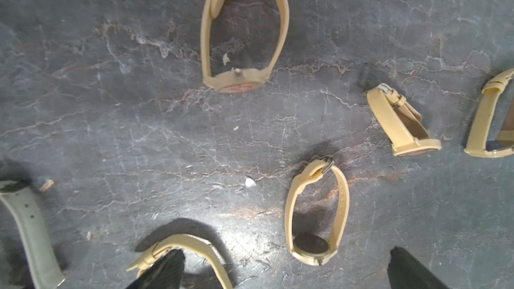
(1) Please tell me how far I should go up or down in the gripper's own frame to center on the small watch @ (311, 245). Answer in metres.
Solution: down by 0.06 metres
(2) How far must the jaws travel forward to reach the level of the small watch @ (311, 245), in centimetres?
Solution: approximately 6 centimetres
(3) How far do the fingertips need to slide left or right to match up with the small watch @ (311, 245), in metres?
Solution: right by 0.02 metres
